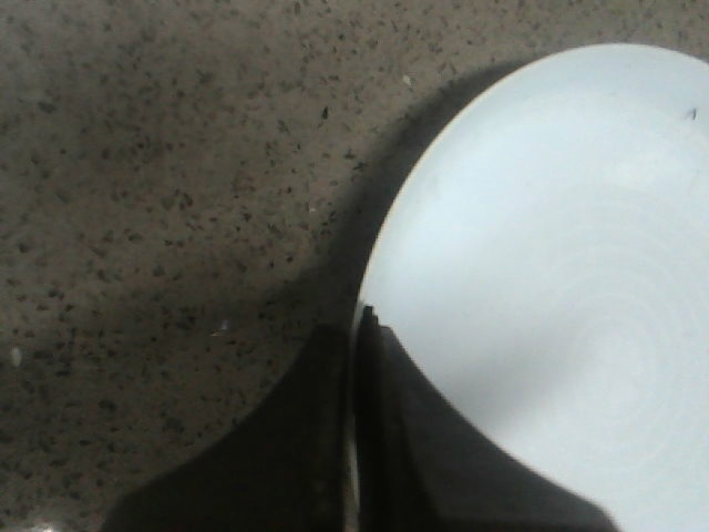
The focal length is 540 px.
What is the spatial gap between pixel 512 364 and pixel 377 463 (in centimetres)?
8.4

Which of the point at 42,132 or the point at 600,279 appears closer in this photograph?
the point at 42,132

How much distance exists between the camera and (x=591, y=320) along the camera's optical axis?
0.174 m

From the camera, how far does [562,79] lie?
0.167m

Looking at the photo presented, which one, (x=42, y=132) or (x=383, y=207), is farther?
(x=383, y=207)

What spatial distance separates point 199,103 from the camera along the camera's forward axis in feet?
0.476

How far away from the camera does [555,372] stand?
16.9 cm

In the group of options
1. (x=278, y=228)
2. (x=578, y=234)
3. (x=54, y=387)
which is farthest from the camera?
(x=578, y=234)

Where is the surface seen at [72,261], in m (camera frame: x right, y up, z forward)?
(-0.067, -0.005, 0.131)

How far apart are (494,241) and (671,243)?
69mm

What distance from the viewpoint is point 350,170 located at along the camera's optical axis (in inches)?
6.09

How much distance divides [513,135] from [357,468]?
0.106 m

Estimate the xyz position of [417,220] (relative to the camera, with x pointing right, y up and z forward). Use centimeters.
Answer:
(1.8, 0.6, 15.5)

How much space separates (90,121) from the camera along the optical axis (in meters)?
0.136

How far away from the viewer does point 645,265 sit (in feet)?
0.597

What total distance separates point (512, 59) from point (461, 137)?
3.9 centimetres

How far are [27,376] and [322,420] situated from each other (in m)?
0.082

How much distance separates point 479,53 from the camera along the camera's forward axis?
0.173 meters

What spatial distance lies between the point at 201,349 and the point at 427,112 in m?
0.094

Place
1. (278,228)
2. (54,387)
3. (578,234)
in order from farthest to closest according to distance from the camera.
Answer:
1. (578,234)
2. (278,228)
3. (54,387)

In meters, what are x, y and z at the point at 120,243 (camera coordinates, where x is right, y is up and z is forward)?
(-0.058, 0.000, 0.134)

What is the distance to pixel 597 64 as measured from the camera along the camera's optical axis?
0.169 metres
